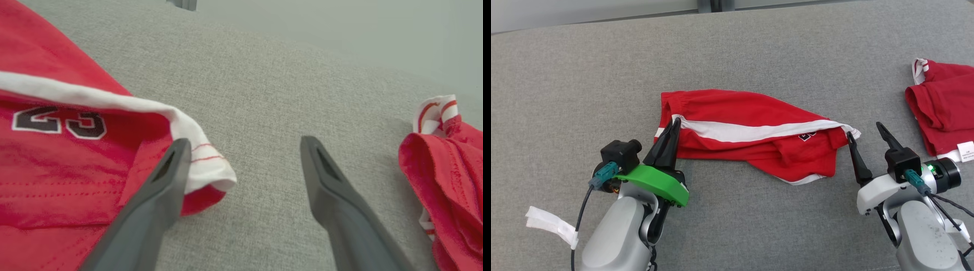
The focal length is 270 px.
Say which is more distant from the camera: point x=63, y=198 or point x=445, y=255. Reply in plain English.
When point x=63, y=198 and point x=445, y=255 are compared by camera distance, the farther is point x=445, y=255.
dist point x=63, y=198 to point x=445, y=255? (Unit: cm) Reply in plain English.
Point x=445, y=255 lies at a distance from point x=63, y=198 of about 19.3 centimetres.
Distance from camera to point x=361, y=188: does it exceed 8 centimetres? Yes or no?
Yes
